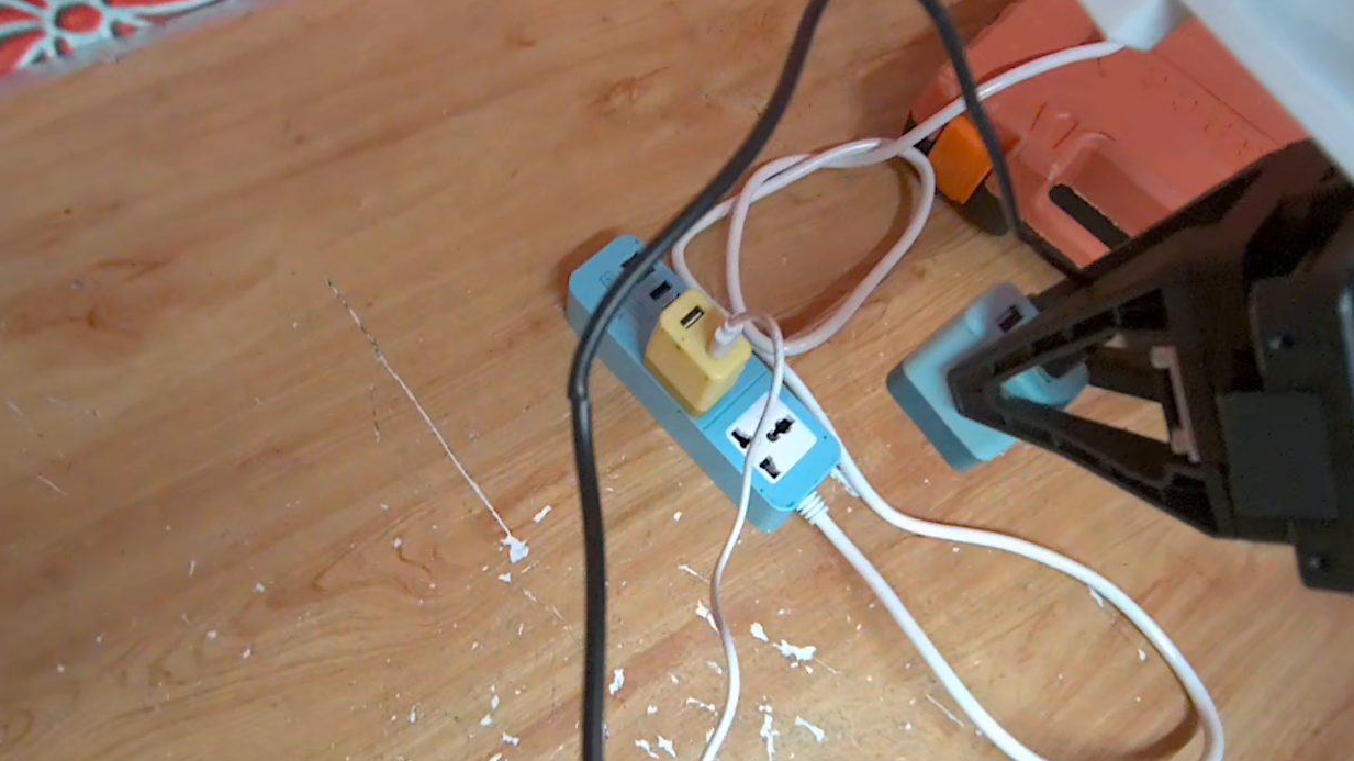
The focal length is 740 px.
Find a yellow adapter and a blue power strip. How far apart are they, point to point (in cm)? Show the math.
Yellow adapter: at (700, 373), depth: about 32.5 cm
Blue power strip: at (802, 456), depth: about 36.0 cm
Gap across the image: about 6.3 cm
Depth gap = 36.0 - 32.5 = 3.5 cm
Straight-line distance = sqrt(gap across the image^2 + depth gap^2) = sqrt(6.3^2 + 3.5^2) = 7.2 cm
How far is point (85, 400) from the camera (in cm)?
37.0
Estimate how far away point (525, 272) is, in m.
0.416
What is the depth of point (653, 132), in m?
0.457
